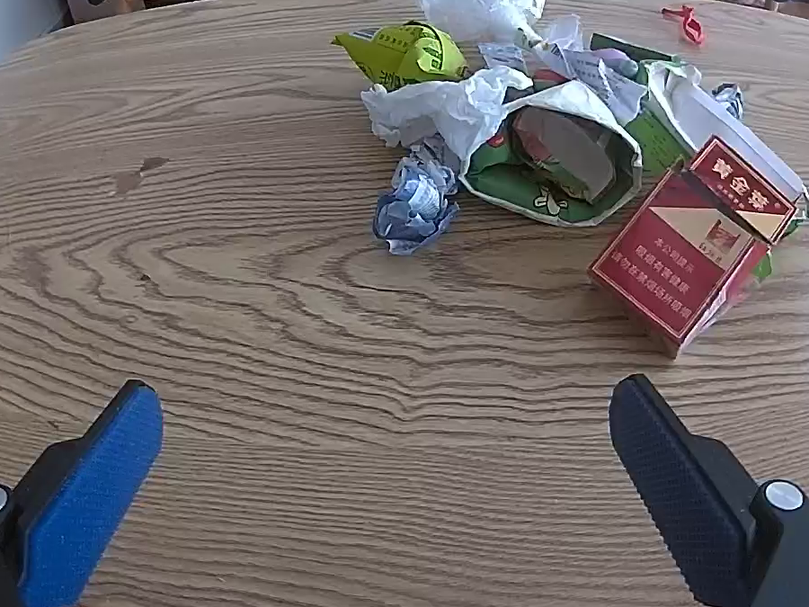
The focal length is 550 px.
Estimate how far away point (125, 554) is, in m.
0.169
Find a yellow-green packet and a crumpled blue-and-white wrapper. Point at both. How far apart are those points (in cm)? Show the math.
Yellow-green packet: pixel (405, 54), depth ≈ 31.0 cm
Crumpled blue-and-white wrapper: pixel (414, 207), depth ≈ 24.8 cm
Gap across the image ≈ 9.1 cm
Depth gap = 31.0 - 24.8 = 6.2 cm
Total distance = sqrt(gap across the image^2 + depth gap^2) = sqrt(9.1^2 + 6.2^2) = 11.0 cm
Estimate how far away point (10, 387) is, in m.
0.221
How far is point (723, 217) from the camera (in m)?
0.213
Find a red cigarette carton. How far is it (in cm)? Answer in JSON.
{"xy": [684, 256], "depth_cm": 21.6}
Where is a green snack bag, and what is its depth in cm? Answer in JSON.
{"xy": [558, 166], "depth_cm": 26.3}
